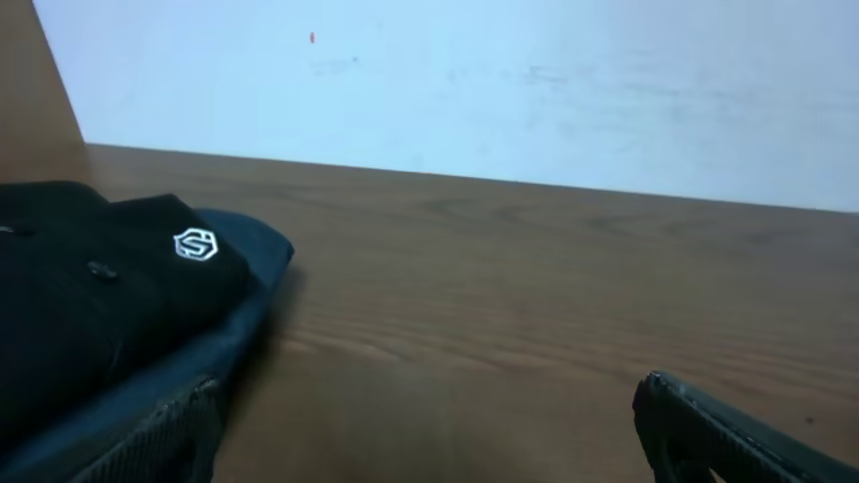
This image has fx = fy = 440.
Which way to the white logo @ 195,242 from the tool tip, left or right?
Looks like left.
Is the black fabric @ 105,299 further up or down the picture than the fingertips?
In the picture, the black fabric @ 105,299 appears further up.
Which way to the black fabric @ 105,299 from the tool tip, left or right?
Looks like left.
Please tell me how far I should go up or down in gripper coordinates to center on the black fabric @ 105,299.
Move 3.1 cm down.
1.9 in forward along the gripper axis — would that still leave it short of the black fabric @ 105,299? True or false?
True
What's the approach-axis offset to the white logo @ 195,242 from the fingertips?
Around 14.4 cm forward.
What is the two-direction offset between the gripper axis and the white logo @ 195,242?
Move the gripper 13.0 cm left and 3.3 cm down.
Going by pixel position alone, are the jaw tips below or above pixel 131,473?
In the shot, the jaw tips are above pixel 131,473.
